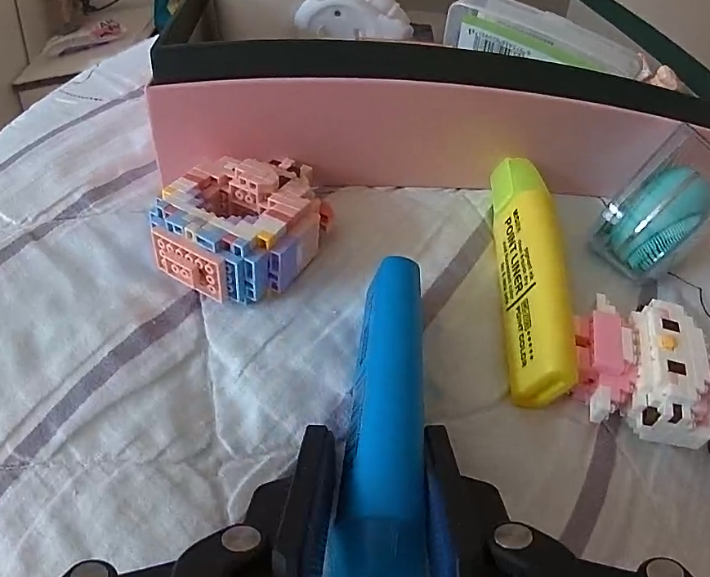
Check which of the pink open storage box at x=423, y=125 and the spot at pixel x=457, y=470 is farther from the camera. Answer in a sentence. In this photo, of the pink open storage box at x=423, y=125 and the spot at pixel x=457, y=470, the more distant one is the pink open storage box at x=423, y=125.
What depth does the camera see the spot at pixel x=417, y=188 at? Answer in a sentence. The camera is separated from the spot at pixel x=417, y=188 by 7.8 inches.
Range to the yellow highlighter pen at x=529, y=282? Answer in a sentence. From the lens, the yellow highlighter pen at x=529, y=282 is about 5.7 inches away.
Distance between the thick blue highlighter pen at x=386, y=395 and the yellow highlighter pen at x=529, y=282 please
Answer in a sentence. The actual distance between the thick blue highlighter pen at x=386, y=395 and the yellow highlighter pen at x=529, y=282 is close to 2.4 inches.
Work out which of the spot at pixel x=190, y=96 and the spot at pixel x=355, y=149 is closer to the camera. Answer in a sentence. Of the spot at pixel x=190, y=96 and the spot at pixel x=355, y=149, the lower depth value goes to the spot at pixel x=190, y=96.
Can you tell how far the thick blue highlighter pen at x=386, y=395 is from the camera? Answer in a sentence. The thick blue highlighter pen at x=386, y=395 is at a depth of 4.3 inches.
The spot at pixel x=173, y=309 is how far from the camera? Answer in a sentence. The distance from the camera to the spot at pixel x=173, y=309 is 5.7 inches.
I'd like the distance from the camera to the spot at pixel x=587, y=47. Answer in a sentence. In this image, the depth of the spot at pixel x=587, y=47 is roughly 7.1 inches.
